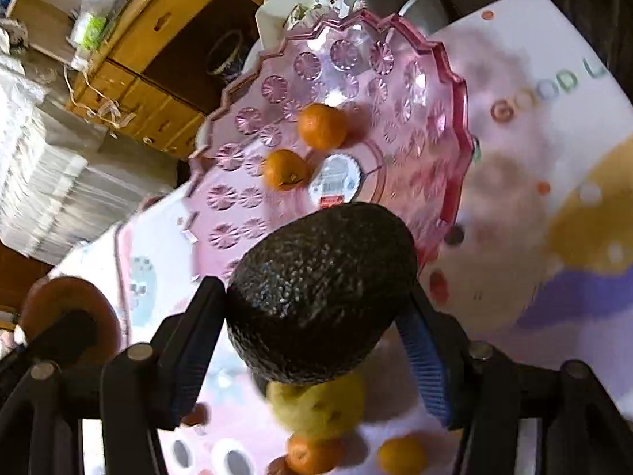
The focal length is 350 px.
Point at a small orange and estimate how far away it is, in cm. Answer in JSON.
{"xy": [321, 124], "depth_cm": 30.4}
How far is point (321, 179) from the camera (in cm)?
32.9
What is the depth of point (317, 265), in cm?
10.1
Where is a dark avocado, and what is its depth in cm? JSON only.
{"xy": [318, 291], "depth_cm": 9.7}
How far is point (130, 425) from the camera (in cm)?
5.2
